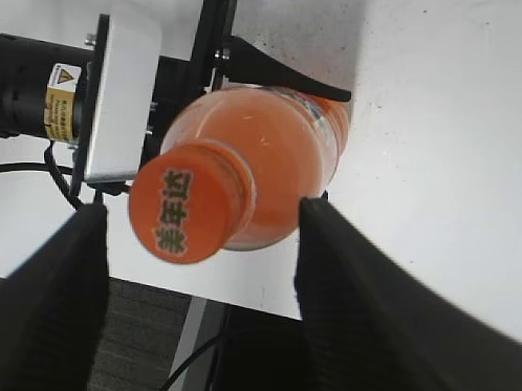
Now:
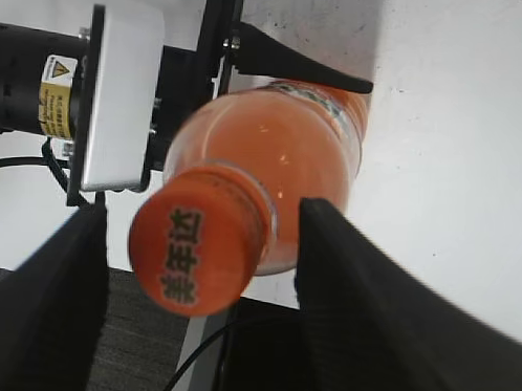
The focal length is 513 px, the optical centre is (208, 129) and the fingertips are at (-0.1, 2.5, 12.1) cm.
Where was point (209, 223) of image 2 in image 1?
[197, 182]
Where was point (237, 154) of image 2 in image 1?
[224, 134]
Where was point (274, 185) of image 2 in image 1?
[255, 161]
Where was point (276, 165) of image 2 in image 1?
[257, 145]
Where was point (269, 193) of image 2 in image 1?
[251, 167]
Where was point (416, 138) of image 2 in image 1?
[393, 150]
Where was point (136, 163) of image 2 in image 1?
[134, 156]
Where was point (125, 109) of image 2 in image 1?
[125, 107]
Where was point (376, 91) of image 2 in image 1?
[357, 107]
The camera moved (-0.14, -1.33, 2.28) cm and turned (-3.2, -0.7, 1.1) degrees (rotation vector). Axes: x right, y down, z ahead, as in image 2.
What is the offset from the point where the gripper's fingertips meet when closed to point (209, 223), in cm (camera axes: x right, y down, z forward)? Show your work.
Same point in image 1: (197, 182)
Lens distortion: small
With the camera's turn undone = (197, 182) rotated by (3.2, 0.7, -1.1) degrees = (204, 153)
Parallax in y = 153 - 223 = -70 px
Pixels from centre = 153 - 129 = 24 px
Depth = (focal length * move down - pixels from centre * move ahead) / parallax = (513 * (-1.33) - 24 * 2.28) / (-70) = (-682.29 - 54.72) / (-70) = -737.01 / (-70) = 10.5 cm
Right of the camera = (x - centre x) * depth / focal length = (209 - 208) * 10.5 / 513 = 0.0 cm
Down from the camera = (y - centre y) * depth / focal length = (223 - 129) * 10.5 / 513 = 1.9 cm
Offset = (right, down, depth) - fingertips = (0.0, 1.9, 10.5) - (-0.1, 2.5, 12.1) = (0.1, -0.6, -1.6) cm
Between the fingers? maybe
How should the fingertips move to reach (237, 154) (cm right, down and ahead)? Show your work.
Same point in image 1: (224, 134)
Lens distortion: small
With the camera's turn undone = (224, 134) rotated by (3.2, 0.7, -1.1) degrees = (230, 105)
Parallax in y = 105 - 154 = -49 px
Pixels from centre = 105 - 129 = -24 px
Depth = (focal length * move down - pixels from centre * move ahead) / parallax = (513 * (-1.33) - (-24) * 2.28) / (-49) = (-682.29 - (-54.72)) / (-49) = -627.57 / (-49) = 12.8 cm
Right of the camera = (x - centre x) * depth / focal length = (237 - 208) * 12.8 / 513 = 0.7 cm
Down from the camera = (y - centre y) * depth / focal length = (154 - 129) * 12.8 / 513 = 0.6 cm
Offset = (right, down, depth) - fingertips = (0.7, 0.6, 12.8) - (-0.1, 2.5, 12.1) = (0.8, -1.9, 0.7) cm
Between the fingers? maybe
